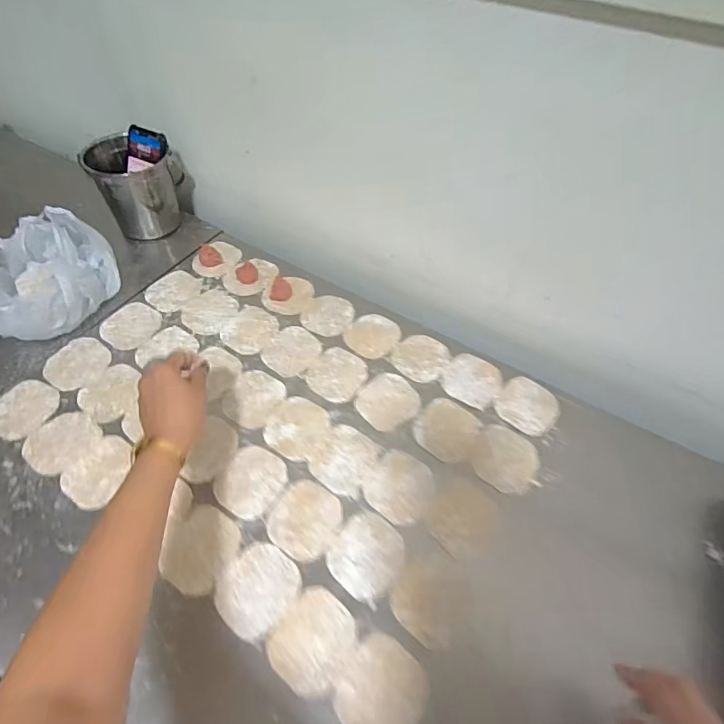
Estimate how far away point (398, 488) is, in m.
0.554
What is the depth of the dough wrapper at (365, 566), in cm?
50.5
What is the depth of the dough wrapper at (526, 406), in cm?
63.0
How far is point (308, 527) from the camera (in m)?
0.528
